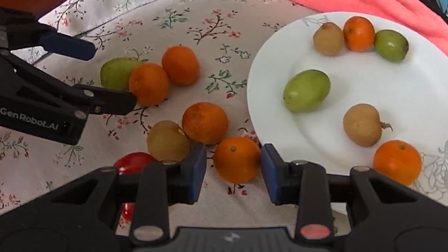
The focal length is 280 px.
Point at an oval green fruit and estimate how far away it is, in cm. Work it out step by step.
Location: (306, 91)
Edges: (287, 109), (325, 73)
Span in the image = √((325 − 287)² + (109 − 73)²) = 52 px
Actual span ≈ 3.8 cm
Depth = focal length × actual span / span in the image = 280 × 3.8 / 52 = 20.5 cm
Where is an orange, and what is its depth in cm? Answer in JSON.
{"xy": [397, 161], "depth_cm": 14.5}
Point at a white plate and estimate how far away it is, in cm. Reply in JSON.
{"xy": [437, 71], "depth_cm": 21.4}
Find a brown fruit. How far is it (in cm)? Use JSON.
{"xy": [363, 124], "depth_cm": 17.1}
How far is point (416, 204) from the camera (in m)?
0.059
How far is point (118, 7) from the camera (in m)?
0.321
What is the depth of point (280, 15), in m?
0.295
